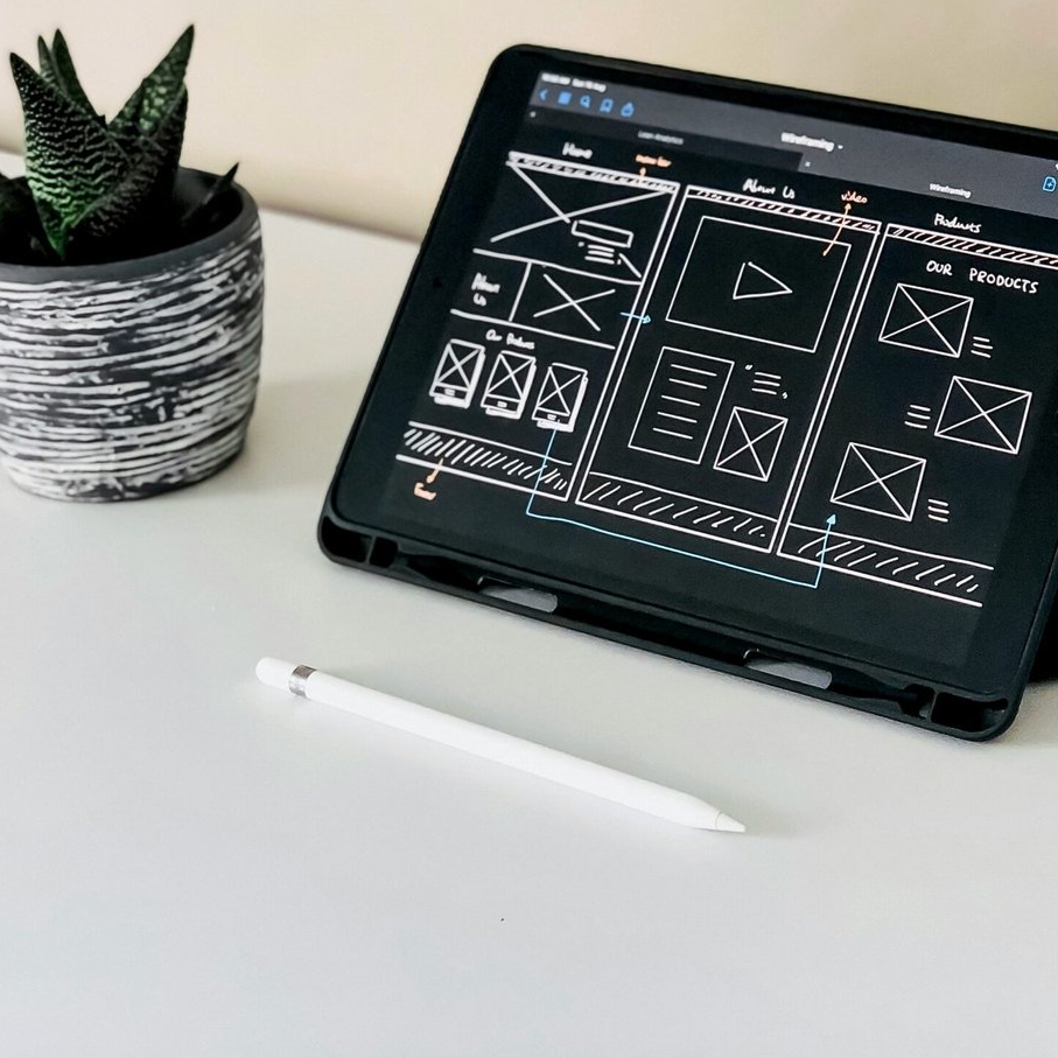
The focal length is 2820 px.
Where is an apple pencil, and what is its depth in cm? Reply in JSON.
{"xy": [494, 745], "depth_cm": 78.6}
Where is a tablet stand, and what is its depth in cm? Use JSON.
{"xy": [734, 652], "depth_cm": 82.4}
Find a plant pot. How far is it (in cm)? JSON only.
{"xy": [112, 357], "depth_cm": 89.0}
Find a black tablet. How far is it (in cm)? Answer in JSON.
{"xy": [755, 376], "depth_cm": 84.9}
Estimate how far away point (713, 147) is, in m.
0.88
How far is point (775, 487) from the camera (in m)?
0.83
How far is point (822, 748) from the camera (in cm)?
79.0
